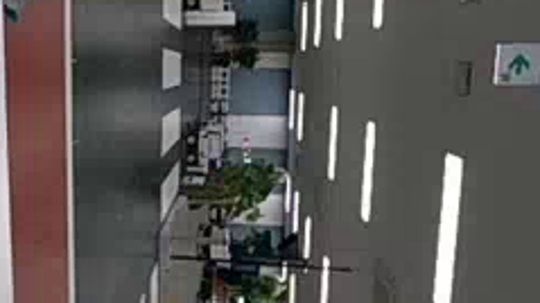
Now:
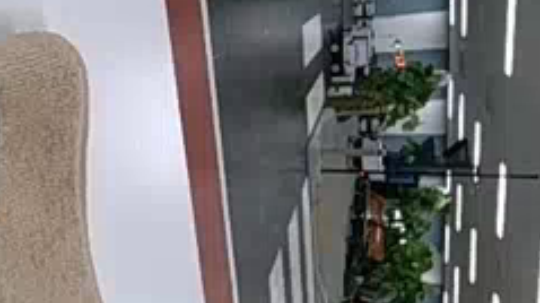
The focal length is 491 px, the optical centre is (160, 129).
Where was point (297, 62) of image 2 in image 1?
[154, 150]
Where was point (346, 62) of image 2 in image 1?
[201, 153]
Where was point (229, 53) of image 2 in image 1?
[89, 137]
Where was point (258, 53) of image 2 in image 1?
[118, 140]
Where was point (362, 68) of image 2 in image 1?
[214, 161]
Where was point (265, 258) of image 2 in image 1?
out of view
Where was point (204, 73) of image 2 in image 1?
[62, 156]
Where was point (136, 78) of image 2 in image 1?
out of view
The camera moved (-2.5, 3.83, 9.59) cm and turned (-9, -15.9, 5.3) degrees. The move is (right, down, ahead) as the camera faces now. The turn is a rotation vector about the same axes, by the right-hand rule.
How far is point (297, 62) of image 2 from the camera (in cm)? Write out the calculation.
Same point in image 1: (154, 150)
Lens distortion: small
Corrected for the turn = (154, 150) rotated by (9, 15.9, -5.3) degrees = (292, 66)
Disparity in x = 292 - 297 = -5 px, too small to triangulate
Depth by eye ≈ 593.6 cm
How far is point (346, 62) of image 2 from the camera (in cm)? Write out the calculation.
Same point in image 1: (201, 153)
Lens distortion: small
Corrected for the turn = (201, 153) rotated by (9, 15.9, -5.3) degrees = (345, 63)
Disparity in x = 345 - 346 = -1 px, too small to triangulate
Depth by eye ≈ 887.2 cm
